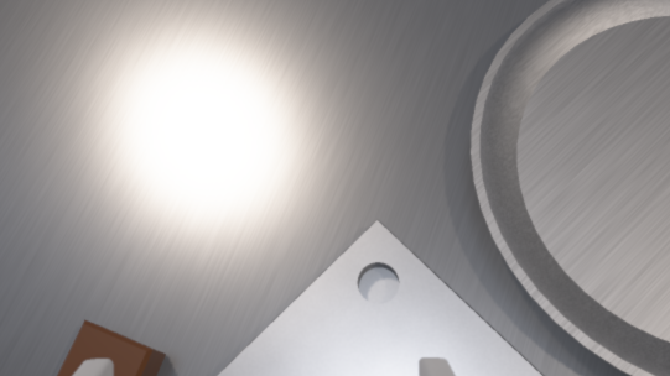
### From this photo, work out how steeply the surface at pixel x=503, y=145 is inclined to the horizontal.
28°

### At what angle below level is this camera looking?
69°

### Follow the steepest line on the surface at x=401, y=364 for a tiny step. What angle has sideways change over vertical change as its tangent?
90°

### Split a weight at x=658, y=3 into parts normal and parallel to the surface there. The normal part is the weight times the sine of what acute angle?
62°

